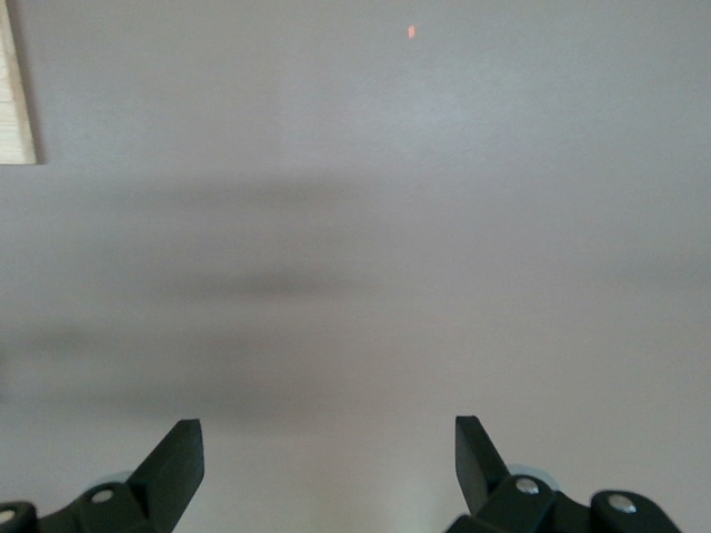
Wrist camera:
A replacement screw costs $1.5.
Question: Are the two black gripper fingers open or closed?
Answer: open

Question: The point at [436, 303] vs the point at [590, 513], which is nearer the lens? Answer in a sentence.
Answer: I'd say the point at [590, 513].

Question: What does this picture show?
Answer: Two black gripper fingers reach in over a mostly bare, smooth grey surface, with a pale wooden piece at the upper left and a tiny orange-red speck near the top.

Question: what is distance of the point at [27, 341] to the camera
Tell me briefly.
Answer: Depth: 53.2 cm.

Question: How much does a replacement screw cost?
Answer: $1.5

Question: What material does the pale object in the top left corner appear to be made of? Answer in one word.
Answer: wood

Question: How far off is the table at [329, 439] from whoever took this picture? Answer in a sentence.
Answer: It's about 56.6 cm away.

